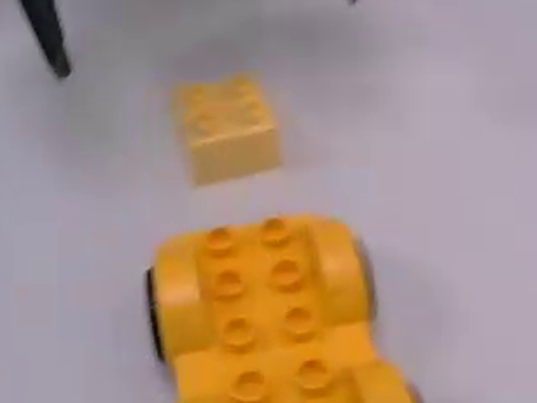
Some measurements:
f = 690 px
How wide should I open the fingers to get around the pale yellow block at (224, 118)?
3.3 centimeters.
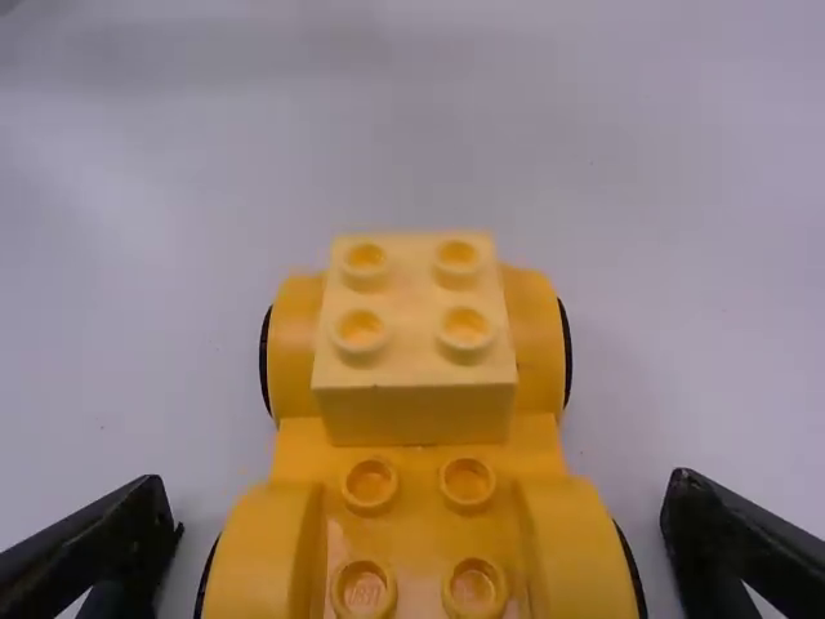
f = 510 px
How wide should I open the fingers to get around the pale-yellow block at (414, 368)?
3.2 centimeters.
